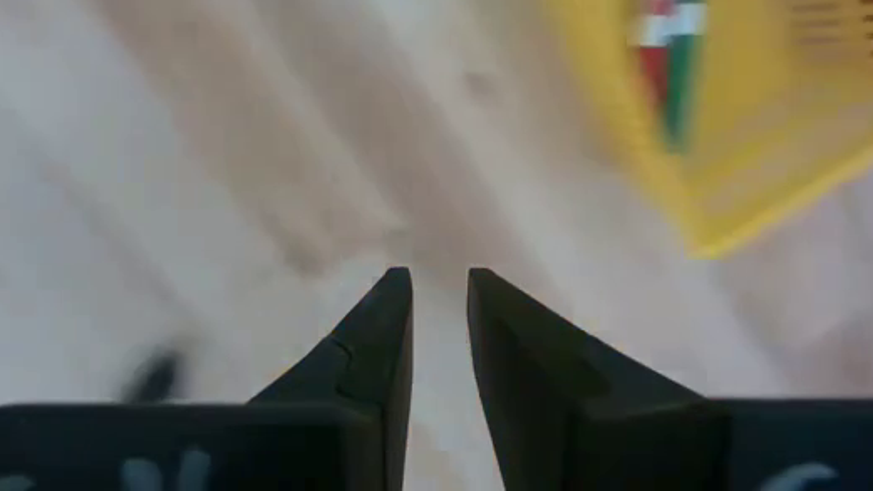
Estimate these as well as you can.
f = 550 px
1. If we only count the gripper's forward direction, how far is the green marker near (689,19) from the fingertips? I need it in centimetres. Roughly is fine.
12 centimetres or so.
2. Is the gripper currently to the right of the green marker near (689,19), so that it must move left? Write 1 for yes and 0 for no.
0
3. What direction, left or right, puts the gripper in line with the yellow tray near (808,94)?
right
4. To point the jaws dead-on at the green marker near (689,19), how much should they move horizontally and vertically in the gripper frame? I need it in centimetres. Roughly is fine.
It's 11 centimetres right and 4 centimetres up.
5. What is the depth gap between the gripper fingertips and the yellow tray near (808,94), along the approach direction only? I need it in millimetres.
About 121 millimetres along the axis.
